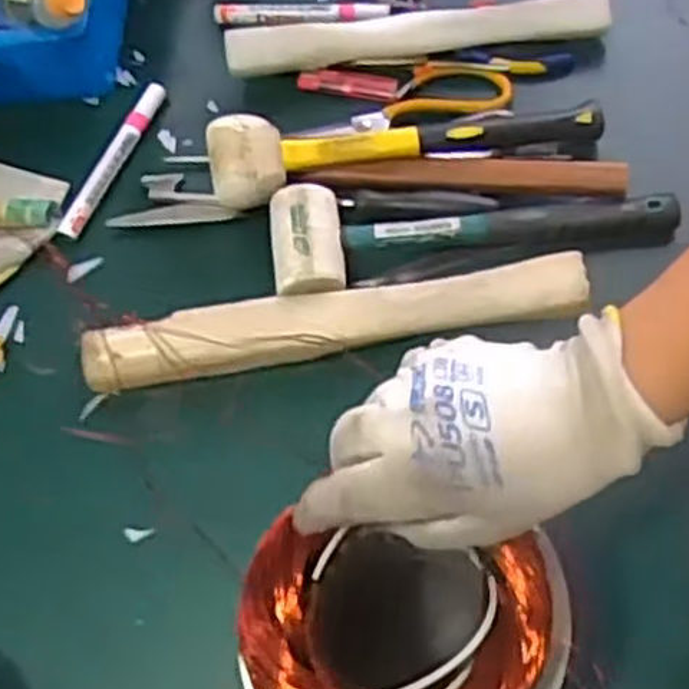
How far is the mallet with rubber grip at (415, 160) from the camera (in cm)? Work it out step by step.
Opposite edges: (211, 176), (622, 168)
Real span: about 28.9 cm
Span in pixels = sqrt((622 - 211)^2 + (176 - 168)^2) = 411 px
Focal length: about 980 px
Depth = focal length * real span / span in pixels = 980 * 28.9 / 411 = 68.9 cm
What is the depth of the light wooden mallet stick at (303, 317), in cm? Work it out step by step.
Opposite edges: (79, 362), (591, 282)
Real span: about 35.0 cm
Span in pixels = sqrt((591 - 79)^2 + (362 - 282)^2) = 518 px
Depth = focal length * real span / span in pixels = 980 * 35.0 / 518 = 66.2 cm
